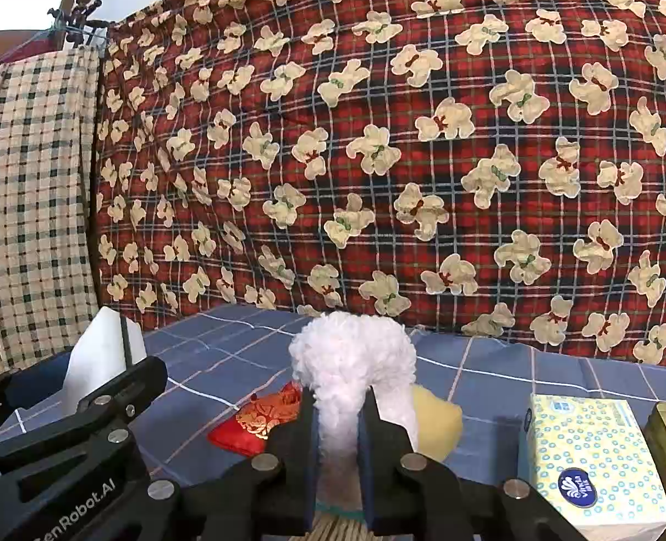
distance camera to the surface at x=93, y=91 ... 26.8 inches.
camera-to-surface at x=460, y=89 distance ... 14.2 inches.
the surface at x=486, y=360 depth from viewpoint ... 14.5 inches.
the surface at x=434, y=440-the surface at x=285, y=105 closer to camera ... The surface at x=434, y=440.
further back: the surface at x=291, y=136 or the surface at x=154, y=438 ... The surface at x=291, y=136.
